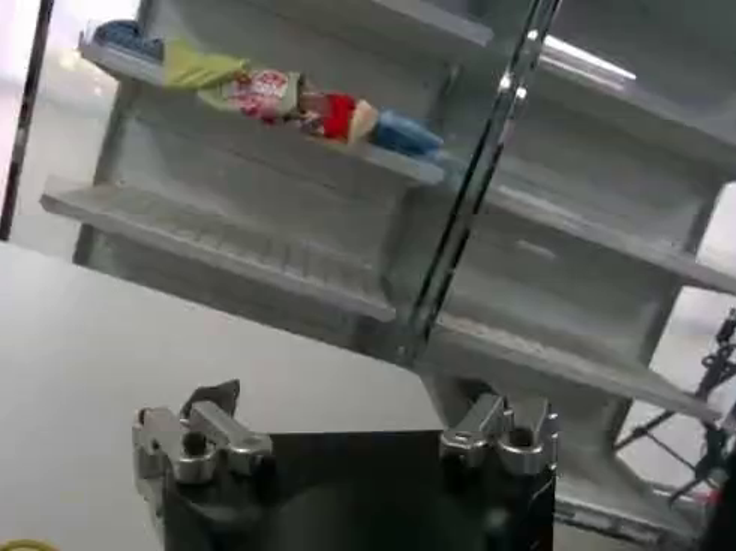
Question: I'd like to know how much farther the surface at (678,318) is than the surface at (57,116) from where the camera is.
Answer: 0.57 m

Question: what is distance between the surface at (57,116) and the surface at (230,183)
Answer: 0.51 m

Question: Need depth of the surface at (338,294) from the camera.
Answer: 1.24 m

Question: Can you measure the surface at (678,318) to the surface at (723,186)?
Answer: 0.42 m

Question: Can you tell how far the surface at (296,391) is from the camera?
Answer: 0.52 m

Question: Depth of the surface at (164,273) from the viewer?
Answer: 1.51 m

